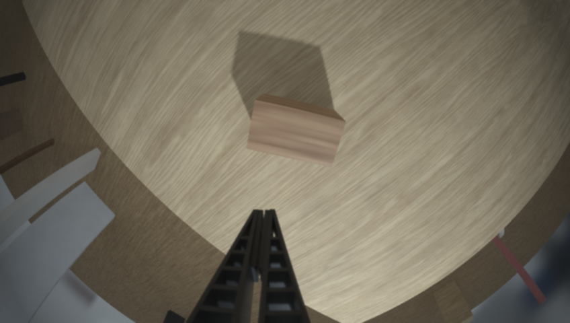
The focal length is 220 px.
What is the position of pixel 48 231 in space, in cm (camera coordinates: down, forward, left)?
(49.8, 84.8, 168.1)

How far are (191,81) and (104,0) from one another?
0.158 metres

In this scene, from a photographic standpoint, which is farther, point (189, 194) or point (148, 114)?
point (189, 194)

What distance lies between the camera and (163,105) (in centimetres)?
18.4

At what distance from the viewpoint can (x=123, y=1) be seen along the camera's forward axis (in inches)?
5.45

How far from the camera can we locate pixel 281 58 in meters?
0.166

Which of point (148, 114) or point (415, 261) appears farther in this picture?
point (415, 261)

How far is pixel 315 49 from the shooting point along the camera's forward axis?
0.162 meters

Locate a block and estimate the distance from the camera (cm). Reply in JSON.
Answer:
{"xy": [295, 130], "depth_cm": 14.5}

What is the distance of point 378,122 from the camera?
184 millimetres

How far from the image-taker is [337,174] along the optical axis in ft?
0.674

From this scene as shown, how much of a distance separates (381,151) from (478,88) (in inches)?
5.37

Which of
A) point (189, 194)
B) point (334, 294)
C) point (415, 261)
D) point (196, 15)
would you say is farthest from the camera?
point (334, 294)

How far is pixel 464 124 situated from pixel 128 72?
1.152 feet

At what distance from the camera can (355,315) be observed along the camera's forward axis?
31.5 cm

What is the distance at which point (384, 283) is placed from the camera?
0.275 metres

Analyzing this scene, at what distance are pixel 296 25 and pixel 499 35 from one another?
0.772 feet

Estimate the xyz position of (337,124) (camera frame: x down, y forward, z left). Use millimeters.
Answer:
(-25, 142, -35)
